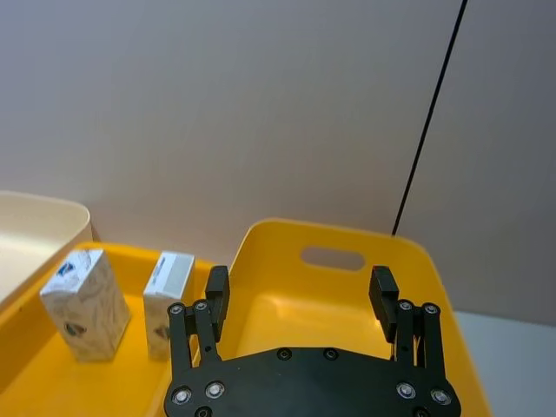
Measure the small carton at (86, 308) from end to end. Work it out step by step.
True span: about 11.2 cm
Edge pixels: (66, 258), (107, 359)
Span in the image = sqrt((107 - 66)^2 + (359 - 258)^2) = 109 px
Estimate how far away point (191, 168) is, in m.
0.415
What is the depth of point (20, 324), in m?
0.324
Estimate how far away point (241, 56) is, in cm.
34.2
